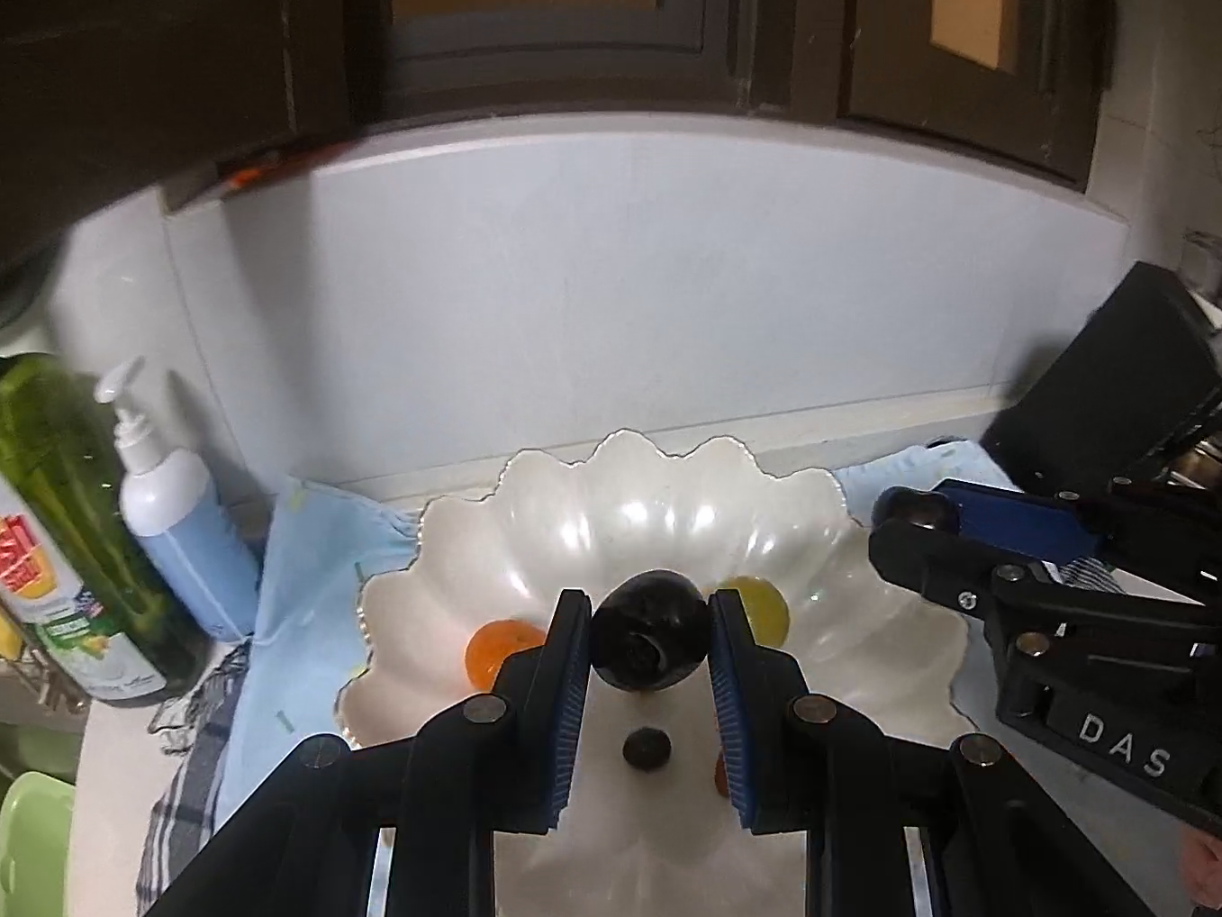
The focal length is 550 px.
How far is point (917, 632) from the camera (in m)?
0.240
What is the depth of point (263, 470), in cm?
28.1
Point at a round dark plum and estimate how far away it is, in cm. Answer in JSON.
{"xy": [649, 646], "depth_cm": 11.0}
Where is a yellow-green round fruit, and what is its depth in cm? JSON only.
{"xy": [762, 607], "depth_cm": 25.9}
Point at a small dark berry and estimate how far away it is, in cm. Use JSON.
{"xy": [647, 749], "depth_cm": 22.9}
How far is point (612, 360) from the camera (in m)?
0.315
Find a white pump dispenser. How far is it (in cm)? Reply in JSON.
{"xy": [174, 519], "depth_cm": 20.5}
